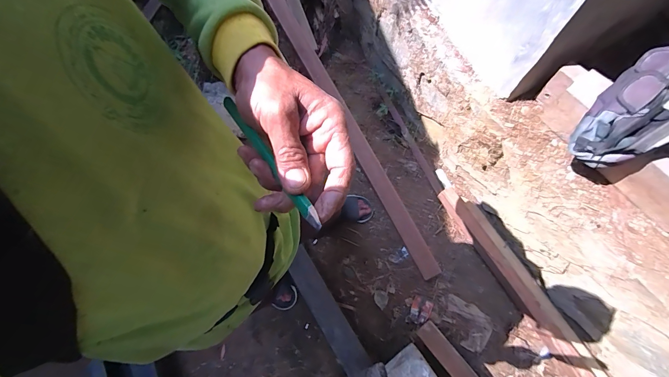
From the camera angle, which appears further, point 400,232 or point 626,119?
point 400,232

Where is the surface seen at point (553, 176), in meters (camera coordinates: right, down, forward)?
(0.591, -0.033, 0.841)

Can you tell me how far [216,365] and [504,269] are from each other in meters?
1.060

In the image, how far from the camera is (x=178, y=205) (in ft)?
0.767

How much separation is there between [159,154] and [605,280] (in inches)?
42.37

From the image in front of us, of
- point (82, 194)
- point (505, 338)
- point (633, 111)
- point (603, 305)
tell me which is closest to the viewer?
point (82, 194)

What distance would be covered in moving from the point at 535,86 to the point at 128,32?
977mm

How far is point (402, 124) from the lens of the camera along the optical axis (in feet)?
4.233

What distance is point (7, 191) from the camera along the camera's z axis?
13.8 cm

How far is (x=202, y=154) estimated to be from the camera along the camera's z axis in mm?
274

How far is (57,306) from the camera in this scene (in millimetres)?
246

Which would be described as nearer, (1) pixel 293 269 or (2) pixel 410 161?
(1) pixel 293 269

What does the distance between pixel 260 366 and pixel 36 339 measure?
3.320 ft

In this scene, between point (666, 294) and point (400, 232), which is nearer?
point (666, 294)

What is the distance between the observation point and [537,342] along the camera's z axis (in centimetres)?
106.7

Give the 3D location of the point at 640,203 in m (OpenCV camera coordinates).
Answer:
(0.769, 0.038, 0.782)

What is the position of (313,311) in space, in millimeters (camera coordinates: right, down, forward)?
(-71, 419, 1066)

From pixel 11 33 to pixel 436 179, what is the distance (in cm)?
123.3

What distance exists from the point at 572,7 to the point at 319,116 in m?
0.719

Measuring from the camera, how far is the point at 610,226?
0.792 metres

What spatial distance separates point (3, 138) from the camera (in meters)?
0.133

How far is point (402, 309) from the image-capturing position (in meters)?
1.137

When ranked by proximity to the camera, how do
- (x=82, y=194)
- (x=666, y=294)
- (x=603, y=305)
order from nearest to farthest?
(x=82, y=194)
(x=666, y=294)
(x=603, y=305)
